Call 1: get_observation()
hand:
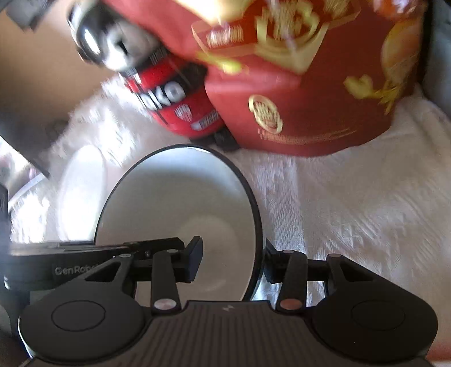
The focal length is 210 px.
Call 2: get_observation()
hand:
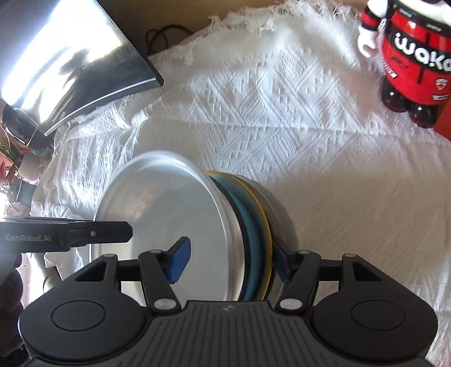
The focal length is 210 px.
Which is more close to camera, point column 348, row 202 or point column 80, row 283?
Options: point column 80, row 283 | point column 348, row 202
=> point column 80, row 283
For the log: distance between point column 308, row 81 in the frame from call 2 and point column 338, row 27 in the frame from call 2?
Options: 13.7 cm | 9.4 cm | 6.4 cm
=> 9.4 cm
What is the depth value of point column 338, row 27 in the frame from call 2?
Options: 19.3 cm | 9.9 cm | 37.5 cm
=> 19.3 cm
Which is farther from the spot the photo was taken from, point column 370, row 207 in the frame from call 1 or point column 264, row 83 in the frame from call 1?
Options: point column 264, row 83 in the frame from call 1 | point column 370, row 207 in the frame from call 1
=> point column 370, row 207 in the frame from call 1
